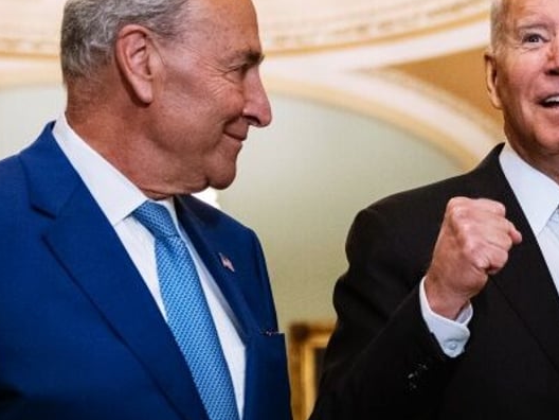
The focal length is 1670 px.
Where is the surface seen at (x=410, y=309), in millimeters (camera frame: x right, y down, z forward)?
(184, 139, 2339)

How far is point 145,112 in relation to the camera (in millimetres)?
2447

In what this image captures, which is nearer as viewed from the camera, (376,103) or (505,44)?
(505,44)

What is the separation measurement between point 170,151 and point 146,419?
1.41ft

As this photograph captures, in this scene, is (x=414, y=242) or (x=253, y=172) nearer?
(x=414, y=242)

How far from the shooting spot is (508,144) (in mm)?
2719

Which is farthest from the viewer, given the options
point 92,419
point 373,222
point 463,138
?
point 463,138

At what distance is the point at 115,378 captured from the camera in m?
2.23

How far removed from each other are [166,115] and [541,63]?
604mm

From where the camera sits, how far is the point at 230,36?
2.49 metres

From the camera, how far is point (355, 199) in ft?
44.3

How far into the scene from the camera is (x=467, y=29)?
1265 centimetres

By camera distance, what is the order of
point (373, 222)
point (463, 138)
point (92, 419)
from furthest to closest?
1. point (463, 138)
2. point (373, 222)
3. point (92, 419)

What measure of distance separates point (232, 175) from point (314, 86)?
1087 centimetres

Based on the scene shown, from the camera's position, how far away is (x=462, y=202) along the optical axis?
228cm

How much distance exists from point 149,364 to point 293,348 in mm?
10972

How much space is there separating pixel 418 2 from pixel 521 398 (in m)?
10.3

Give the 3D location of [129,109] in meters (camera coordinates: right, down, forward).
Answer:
(-0.22, -0.15, 2.45)

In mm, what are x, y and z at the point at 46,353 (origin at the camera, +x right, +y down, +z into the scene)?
(-309, 190, 2210)

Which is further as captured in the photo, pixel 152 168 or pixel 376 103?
pixel 376 103

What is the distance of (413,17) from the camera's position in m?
12.7

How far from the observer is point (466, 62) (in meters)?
12.8

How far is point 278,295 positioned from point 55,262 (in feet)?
36.6
